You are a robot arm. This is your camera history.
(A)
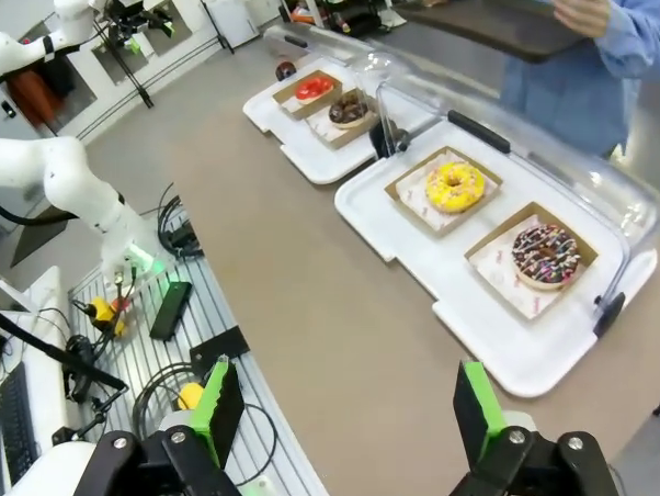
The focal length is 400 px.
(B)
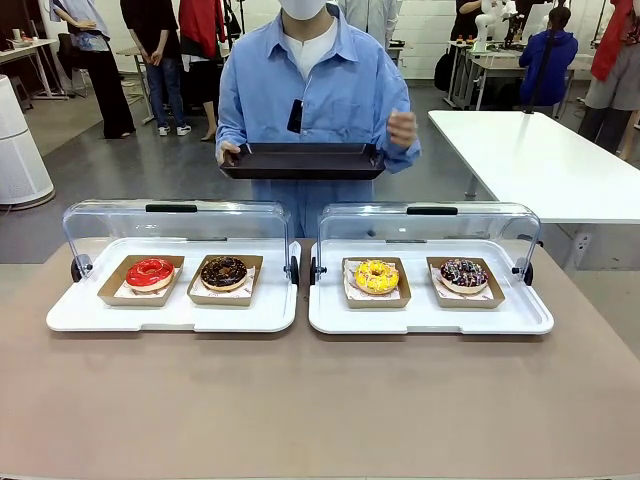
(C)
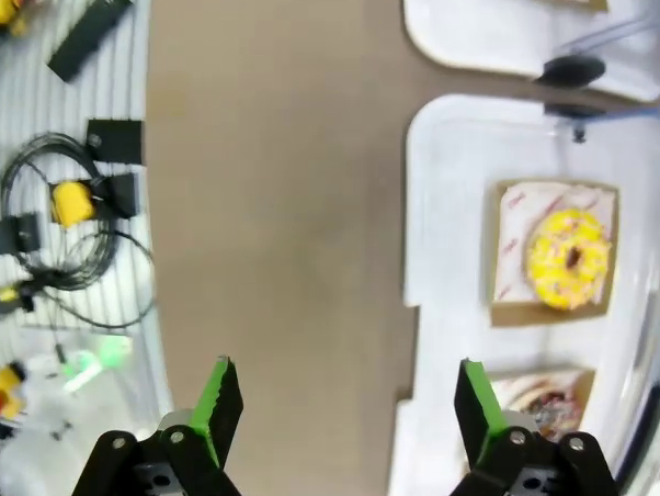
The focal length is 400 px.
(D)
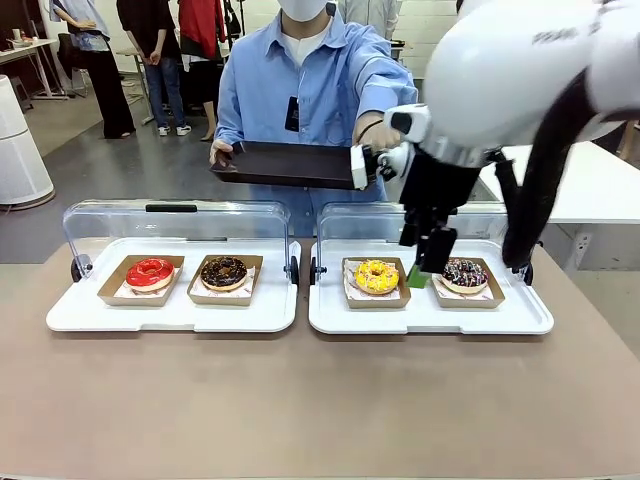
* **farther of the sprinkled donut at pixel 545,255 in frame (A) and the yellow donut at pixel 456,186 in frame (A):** The yellow donut
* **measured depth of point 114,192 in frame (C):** 47 cm
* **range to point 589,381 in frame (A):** 39 cm
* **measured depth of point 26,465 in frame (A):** 62 cm
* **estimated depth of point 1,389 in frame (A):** 81 cm
